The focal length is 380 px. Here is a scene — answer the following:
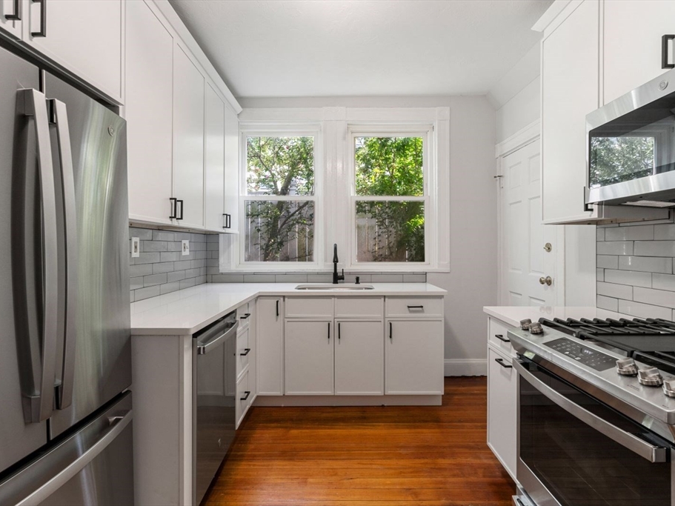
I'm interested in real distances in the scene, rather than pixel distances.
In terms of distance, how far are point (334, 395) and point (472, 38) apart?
272 cm

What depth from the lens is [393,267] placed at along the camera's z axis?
11.6 feet

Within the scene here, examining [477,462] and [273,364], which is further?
[273,364]

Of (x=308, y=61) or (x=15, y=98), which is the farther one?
(x=308, y=61)

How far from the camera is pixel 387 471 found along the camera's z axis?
2045 millimetres

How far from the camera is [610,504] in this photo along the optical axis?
104 cm

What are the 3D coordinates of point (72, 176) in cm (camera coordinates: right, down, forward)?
(-71, -20, 102)

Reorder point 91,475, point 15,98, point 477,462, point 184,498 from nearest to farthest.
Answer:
point 15,98 < point 91,475 < point 184,498 < point 477,462

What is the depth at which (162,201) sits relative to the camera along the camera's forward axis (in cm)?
197

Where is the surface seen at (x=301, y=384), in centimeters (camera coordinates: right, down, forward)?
(-27, 99, 284)

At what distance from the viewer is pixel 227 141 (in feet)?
10.4

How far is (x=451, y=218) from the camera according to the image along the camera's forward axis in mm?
3475

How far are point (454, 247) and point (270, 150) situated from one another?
1965 mm

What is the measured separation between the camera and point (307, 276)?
3.49 metres

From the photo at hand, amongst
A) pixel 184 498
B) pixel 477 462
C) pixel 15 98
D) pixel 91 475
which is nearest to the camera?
pixel 15 98

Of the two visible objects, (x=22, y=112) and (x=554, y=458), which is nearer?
(x=22, y=112)

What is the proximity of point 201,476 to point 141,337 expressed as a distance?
2.27 ft

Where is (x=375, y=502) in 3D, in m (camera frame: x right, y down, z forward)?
(0.18, 1.19, 1.80)

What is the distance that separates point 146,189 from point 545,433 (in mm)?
1962

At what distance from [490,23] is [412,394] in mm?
2589

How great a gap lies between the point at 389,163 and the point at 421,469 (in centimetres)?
256

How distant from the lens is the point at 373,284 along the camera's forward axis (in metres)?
3.36

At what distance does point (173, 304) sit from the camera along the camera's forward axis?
7.02 feet
